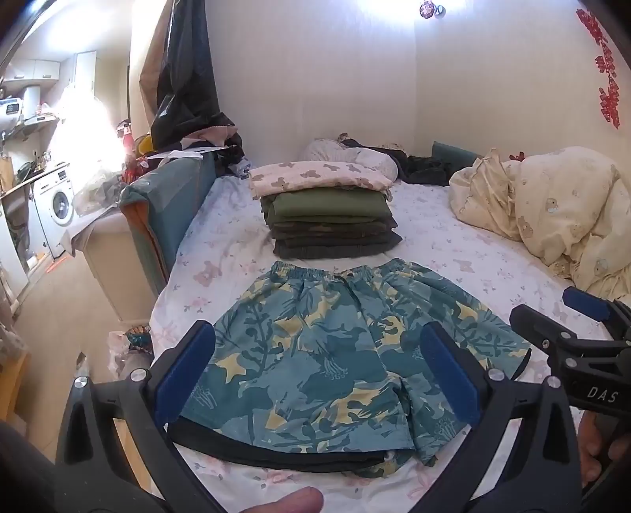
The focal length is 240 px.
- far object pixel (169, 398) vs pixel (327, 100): Pixel (327, 100).
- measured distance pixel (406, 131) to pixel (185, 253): 71.9 in.
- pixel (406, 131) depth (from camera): 65.6 in.
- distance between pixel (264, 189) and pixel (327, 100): 51.0 in.
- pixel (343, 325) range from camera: 14.6 in.
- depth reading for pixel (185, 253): 19.6 in.
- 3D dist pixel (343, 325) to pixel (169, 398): 13.0 in.
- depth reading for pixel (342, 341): 13.8 in.
